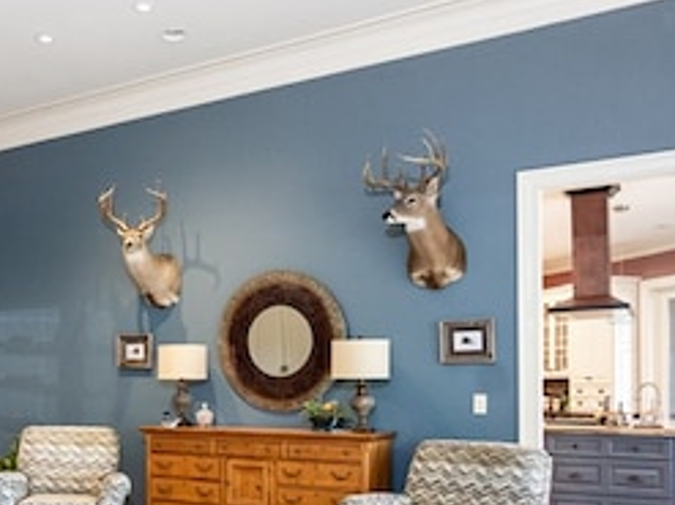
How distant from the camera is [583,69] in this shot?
5.21 meters

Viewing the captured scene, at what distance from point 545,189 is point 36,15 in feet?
10.2

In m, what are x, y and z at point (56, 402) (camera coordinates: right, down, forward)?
(-2.26, 1.19, 6.46)

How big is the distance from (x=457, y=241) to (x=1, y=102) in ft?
12.0

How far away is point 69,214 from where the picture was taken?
658 centimetres

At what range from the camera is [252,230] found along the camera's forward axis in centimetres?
594

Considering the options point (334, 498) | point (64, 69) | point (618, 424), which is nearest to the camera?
point (334, 498)

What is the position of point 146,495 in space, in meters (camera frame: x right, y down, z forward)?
(-1.38, 1.76, 5.86)

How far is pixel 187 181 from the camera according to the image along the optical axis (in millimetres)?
6177

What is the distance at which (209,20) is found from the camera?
5359 millimetres

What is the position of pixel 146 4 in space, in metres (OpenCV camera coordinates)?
(-1.14, -1.43, 5.06)

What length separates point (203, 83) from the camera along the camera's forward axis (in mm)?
6164

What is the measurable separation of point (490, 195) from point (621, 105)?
0.79 meters

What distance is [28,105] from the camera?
6541 mm

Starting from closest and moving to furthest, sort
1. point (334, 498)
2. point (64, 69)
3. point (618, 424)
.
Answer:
point (334, 498), point (64, 69), point (618, 424)

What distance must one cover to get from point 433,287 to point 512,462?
1318 mm

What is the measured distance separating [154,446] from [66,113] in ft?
9.27

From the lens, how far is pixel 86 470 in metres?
5.59

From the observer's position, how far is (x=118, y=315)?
630 cm

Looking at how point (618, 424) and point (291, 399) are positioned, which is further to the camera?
point (618, 424)

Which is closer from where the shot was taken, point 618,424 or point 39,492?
point 39,492

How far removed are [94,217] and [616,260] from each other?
7079 millimetres
